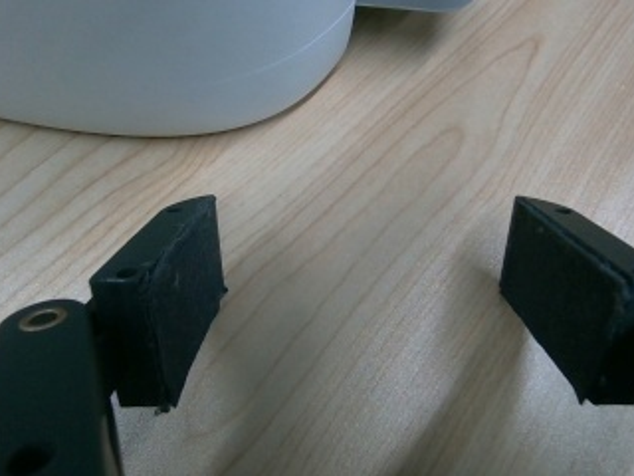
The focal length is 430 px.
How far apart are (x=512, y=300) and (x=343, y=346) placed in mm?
41

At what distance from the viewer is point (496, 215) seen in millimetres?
112

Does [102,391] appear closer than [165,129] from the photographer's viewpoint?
Yes

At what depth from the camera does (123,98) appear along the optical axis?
0.11 m

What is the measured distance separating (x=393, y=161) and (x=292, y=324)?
0.05 m

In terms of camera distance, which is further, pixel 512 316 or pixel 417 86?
pixel 417 86

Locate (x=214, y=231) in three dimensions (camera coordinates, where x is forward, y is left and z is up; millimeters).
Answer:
(91, 21, 1)

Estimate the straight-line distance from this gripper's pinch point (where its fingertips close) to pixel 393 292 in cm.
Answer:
2.0

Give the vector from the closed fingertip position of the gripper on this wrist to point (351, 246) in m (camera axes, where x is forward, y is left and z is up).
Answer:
(0.002, 0.000, -0.007)

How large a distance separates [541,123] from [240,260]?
0.10 m

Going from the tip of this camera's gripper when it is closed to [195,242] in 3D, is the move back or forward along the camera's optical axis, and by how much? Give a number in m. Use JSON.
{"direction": "back", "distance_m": 0.026}

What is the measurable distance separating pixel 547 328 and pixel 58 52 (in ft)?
0.39

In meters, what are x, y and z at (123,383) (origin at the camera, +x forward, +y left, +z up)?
(0.070, 0.031, -0.023)

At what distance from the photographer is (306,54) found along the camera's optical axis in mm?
111

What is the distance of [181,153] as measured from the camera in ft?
0.40

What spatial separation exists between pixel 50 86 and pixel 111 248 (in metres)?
0.04

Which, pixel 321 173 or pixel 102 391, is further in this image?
pixel 321 173

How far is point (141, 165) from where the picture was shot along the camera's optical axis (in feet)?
0.40

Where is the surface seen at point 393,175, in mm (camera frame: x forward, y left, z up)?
(118, -21, 17)

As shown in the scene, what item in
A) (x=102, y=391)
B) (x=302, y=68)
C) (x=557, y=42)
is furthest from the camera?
(x=557, y=42)

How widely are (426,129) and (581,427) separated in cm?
8.4

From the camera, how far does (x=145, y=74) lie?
103mm

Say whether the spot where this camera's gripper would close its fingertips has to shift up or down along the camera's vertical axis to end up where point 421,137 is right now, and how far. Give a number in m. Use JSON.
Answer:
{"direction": "up", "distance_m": 0.024}

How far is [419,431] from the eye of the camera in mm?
90

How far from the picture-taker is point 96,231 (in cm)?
11.3

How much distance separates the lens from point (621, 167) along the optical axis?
4.61 inches

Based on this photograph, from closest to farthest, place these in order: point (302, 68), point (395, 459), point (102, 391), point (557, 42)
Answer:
point (102, 391) < point (395, 459) < point (302, 68) < point (557, 42)
